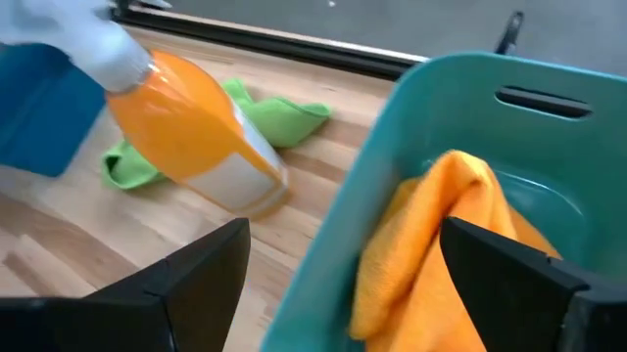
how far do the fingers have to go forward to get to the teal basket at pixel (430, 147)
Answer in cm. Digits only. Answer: 20.2
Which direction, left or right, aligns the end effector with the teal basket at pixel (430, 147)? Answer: right
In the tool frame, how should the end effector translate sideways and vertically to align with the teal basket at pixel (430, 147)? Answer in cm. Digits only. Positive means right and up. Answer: (9.5, -2.5)
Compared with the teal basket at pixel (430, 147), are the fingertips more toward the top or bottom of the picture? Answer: bottom
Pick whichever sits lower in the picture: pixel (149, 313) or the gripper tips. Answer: pixel (149, 313)
